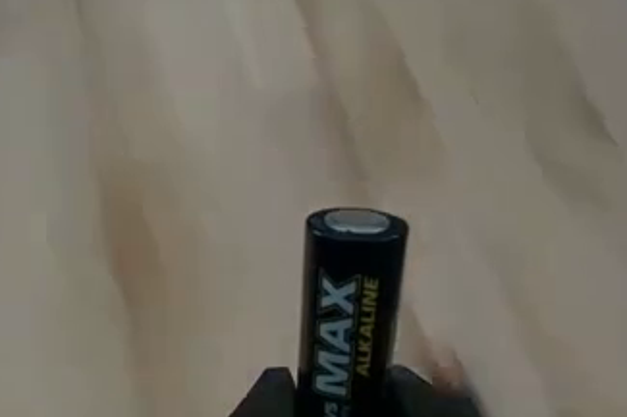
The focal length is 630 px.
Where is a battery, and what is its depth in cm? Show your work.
Location: (352, 236)
Edges: (300, 363), (386, 368)
Size in pixels = sqrt((386 - 300)^2 + (368 - 363)^2) = 86 px
Real size: about 1.2 cm
Distance = focal length * real size / size in pixels = 630 * 1.2 / 86 = 8.8 cm
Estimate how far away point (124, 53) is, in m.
0.367
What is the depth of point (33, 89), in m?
0.359
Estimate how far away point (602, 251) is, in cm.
31.3
